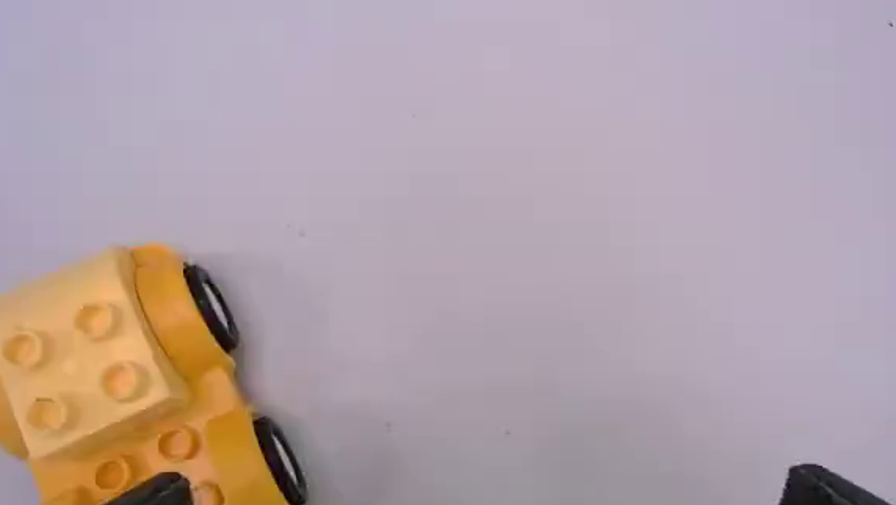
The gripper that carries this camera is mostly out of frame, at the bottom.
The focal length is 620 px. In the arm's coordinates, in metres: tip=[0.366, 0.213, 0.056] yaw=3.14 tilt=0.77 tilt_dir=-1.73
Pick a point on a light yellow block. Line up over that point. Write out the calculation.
Light yellow block: pixel (82, 350)
Spot straight below the gripper: (444, 489)
Offset right in the image: about -0.089 m
Offset up in the image: about 0.033 m
Image right, in the arm's axes = (cos(yaw), sin(yaw)) = (cos(3.14), sin(3.14)) = (-1.000, 0.002)
Image up, in the arm's axes = (-sin(yaw), cos(yaw)) = (-0.002, -1.000)
Move = offset right * image right + offset up * image up = -0.089 * (-1.000, 0.002) + 0.033 * (-0.002, -1.000) = (0.089, -0.033) m
Target = tip + move = (0.366, 0.213) + (0.089, -0.033) = (0.455, 0.180) m
Distance to move = sqrt(0.089^2 + (-0.033)^2) = 0.095 m
Lined up before the move (within 0.02 m)? 0.095 >= 0.02, so no
